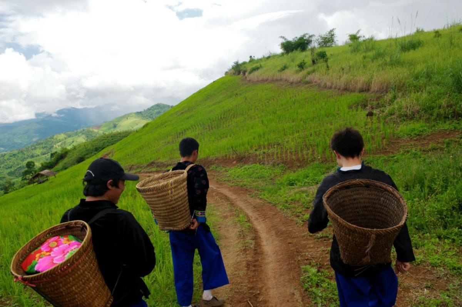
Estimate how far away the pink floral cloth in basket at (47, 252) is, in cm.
163.7
